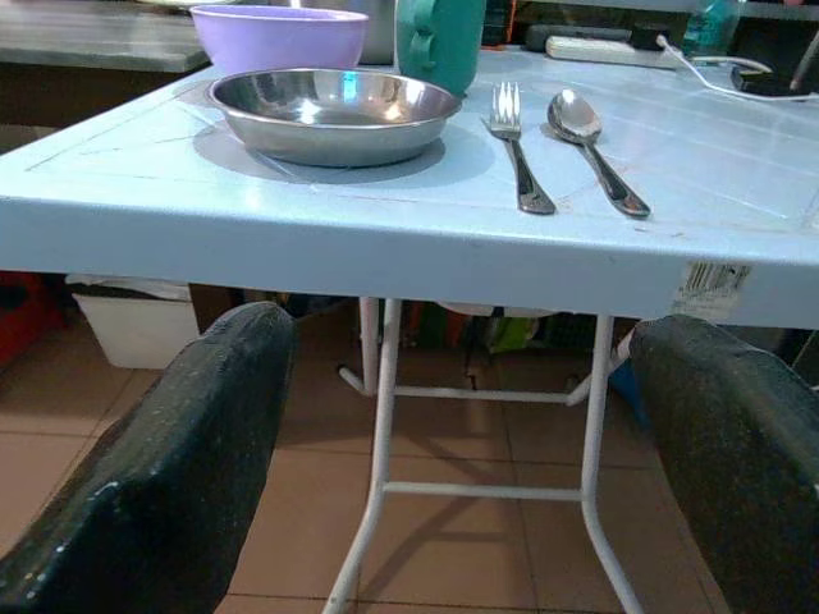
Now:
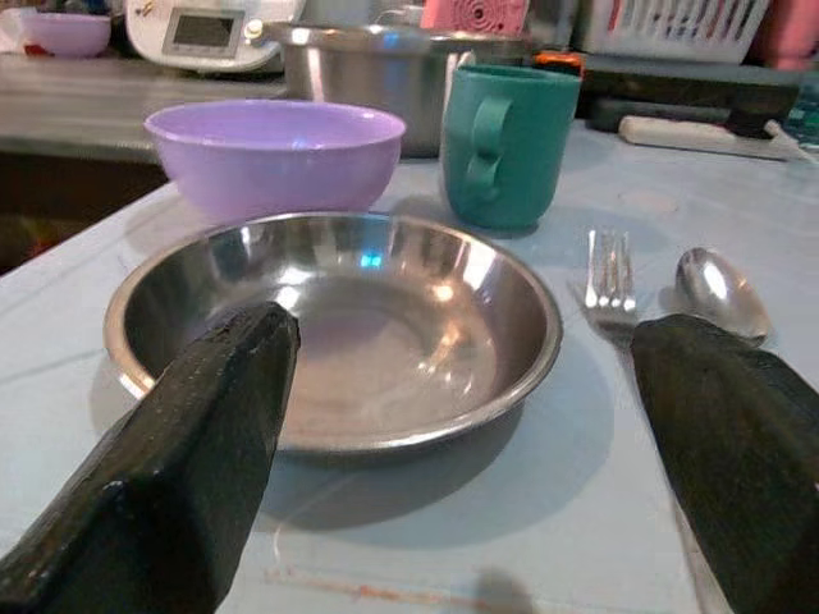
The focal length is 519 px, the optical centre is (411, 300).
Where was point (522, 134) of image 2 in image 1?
[449, 19]
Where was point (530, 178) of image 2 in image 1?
[456, 52]
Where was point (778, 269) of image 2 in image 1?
[628, 117]
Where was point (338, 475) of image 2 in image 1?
[340, 173]
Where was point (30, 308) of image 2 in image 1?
[135, 123]
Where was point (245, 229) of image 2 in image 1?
[270, 70]
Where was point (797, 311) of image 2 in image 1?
[628, 132]
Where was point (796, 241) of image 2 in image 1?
[650, 107]
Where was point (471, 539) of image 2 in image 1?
[410, 188]
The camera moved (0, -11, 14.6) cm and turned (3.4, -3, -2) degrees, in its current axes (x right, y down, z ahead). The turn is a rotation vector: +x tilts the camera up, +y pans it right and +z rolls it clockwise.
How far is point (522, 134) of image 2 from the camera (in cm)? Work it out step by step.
Same point in image 1: (449, 19)
Lens distortion: small
Without the rotation = (449, 19) rotated by (-3.4, 3, 2) degrees = (484, 58)
Disparity in y = 58 - 134 = -76 px
Pixels from centre = 58 - 300 = -242 px
Depth = (focal length * move down - pixels from centre * move ahead) / disparity = (519 * (-11) - (-242) * 14.6) / (-76) = (-5709 - (-3533.2)) / (-76) = -2175.8 / (-76) = 28.6 cm
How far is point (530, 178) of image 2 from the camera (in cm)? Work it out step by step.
Same point in image 1: (456, 52)
Lens distortion: small
Without the rotation = (456, 52) rotated by (-3.4, 3, 2) degrees = (490, 90)
Disparity in y = 90 - 178 = -88 px
Pixels from centre = 90 - 300 = -210 px
Depth = (focal length * move down - pixels from centre * move ahead) / disparity = (519 * (-11) - (-210) * 14.6) / (-88) = (-5709 - (-3066)) / (-88) = -2643 / (-88) = 30.0 cm
